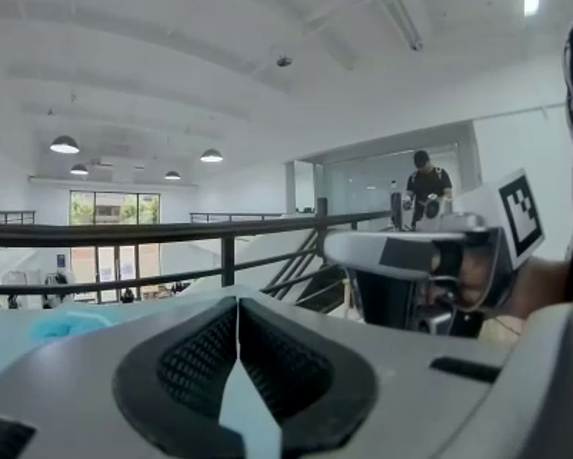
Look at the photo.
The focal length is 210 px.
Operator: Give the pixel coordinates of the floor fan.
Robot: I can't see the floor fan here.
Operator: What is the direct line distance between the surface at (232, 268) and the surface at (112, 272)? In feet, please. Answer in a sentence.
Robot: The distance is about 27.6 ft.
